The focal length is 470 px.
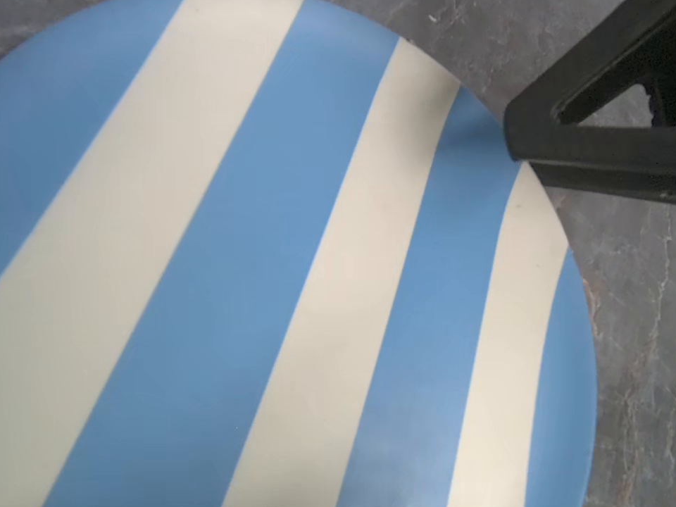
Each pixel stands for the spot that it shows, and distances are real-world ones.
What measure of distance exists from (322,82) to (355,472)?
0.400ft

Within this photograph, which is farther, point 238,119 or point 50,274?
point 238,119

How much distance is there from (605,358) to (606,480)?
51 mm

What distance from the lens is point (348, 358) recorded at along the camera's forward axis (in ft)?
0.455

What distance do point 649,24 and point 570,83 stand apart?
0.022 metres

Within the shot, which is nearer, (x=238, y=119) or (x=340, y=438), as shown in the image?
(x=340, y=438)

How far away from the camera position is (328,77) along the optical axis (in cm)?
17.6

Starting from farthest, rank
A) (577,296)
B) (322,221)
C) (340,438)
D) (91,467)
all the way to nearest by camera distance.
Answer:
(577,296) → (322,221) → (340,438) → (91,467)

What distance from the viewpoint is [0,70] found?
0.435 feet

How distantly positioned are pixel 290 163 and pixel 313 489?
0.091 meters

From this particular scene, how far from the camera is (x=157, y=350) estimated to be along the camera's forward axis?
0.396 feet

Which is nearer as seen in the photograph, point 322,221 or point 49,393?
point 49,393

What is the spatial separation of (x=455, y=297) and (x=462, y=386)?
0.029 metres

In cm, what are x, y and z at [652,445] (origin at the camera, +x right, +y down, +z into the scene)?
(14.3, 8.2, 19.4)

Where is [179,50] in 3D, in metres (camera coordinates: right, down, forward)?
(-0.046, -0.056, 0.154)

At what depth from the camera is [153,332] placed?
0.122 m

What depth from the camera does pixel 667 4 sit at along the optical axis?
0.383 feet

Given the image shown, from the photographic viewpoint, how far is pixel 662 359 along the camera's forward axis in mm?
220

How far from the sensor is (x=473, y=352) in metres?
0.155

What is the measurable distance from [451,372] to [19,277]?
0.387 feet

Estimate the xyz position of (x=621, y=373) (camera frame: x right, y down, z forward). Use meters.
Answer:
(0.132, 0.052, 0.202)

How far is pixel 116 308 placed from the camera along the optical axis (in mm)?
121

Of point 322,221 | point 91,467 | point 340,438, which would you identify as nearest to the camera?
point 91,467
